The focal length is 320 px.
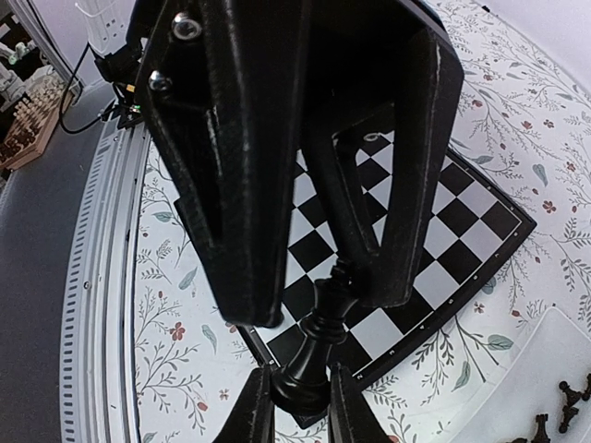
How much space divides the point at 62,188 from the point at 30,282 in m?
0.182

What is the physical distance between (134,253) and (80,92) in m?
0.625

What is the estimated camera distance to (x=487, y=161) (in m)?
0.309

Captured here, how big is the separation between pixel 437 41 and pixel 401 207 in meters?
0.051

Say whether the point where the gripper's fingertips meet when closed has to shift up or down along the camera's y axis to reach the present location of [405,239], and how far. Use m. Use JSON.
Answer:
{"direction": "up", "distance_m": 0.047}

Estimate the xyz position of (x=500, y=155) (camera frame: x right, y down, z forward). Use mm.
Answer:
(236, -74, 309)

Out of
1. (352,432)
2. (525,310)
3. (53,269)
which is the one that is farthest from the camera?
(53,269)

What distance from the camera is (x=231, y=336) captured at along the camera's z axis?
27.5 centimetres

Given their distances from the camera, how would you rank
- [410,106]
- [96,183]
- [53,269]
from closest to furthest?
[410,106] → [53,269] → [96,183]

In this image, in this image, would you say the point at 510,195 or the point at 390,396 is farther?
the point at 510,195

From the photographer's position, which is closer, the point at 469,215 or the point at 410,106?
the point at 410,106

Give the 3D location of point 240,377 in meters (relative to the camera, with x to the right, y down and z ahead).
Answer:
(-0.050, 0.141, 0.254)

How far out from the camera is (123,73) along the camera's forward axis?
46.7 cm

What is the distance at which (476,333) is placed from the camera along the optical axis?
8.97 inches

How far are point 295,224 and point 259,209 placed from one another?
252 mm

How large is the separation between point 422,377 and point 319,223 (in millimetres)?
167

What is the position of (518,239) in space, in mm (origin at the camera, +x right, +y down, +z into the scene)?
(206, 19, 243)

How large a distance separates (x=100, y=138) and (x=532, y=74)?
2.509 feet

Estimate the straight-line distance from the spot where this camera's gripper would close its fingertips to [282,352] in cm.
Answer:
16.0

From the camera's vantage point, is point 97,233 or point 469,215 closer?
point 469,215

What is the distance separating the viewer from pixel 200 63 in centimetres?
6.6

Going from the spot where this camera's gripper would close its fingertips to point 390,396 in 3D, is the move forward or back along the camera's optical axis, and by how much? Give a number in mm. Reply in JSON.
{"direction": "forward", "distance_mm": 127}

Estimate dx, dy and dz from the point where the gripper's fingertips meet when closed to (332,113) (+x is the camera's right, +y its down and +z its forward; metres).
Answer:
(0.012, -0.091, 0.016)

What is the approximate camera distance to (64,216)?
419 mm

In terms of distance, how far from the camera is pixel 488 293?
24.2 cm

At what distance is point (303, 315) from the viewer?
25.6 centimetres

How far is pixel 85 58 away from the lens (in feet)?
2.031
